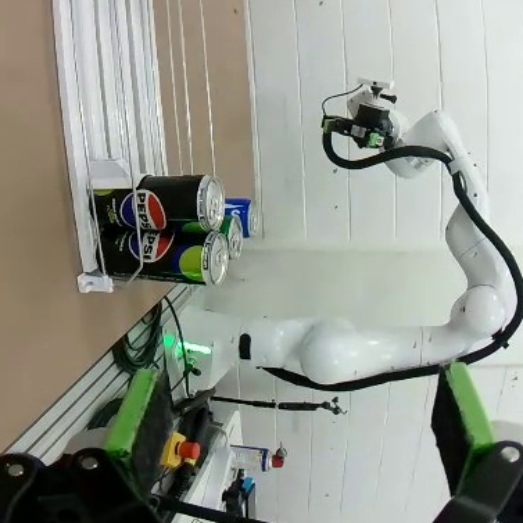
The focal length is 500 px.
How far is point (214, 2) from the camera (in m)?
0.885
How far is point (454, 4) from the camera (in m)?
1.726
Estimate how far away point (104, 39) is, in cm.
53.9
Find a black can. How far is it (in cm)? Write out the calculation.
Location: (168, 200)
Edge pixels: (95, 202), (224, 202)
Span in pixels = 224 − 95 = 129 px
True span ≈ 13.5 cm
Depth = focal length × true span ÷ span in pixels = 500 × 13.5 ÷ 129 = 52.3 cm
